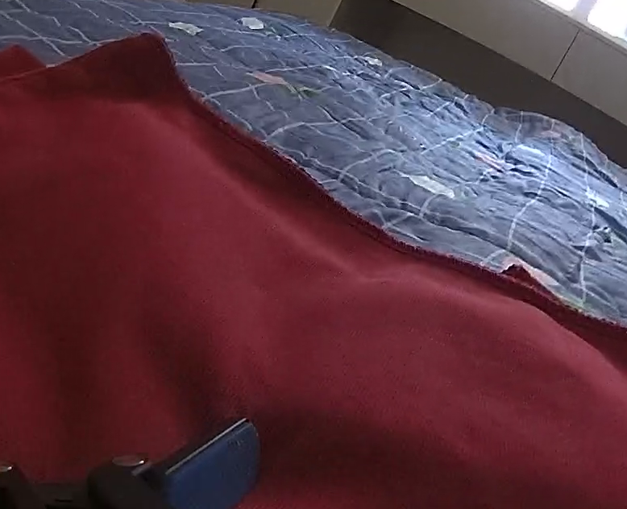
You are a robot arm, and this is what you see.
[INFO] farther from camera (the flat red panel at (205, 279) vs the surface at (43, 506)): the flat red panel at (205, 279)
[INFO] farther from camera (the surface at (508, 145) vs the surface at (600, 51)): the surface at (600, 51)
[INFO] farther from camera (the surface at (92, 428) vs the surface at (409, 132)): the surface at (409, 132)
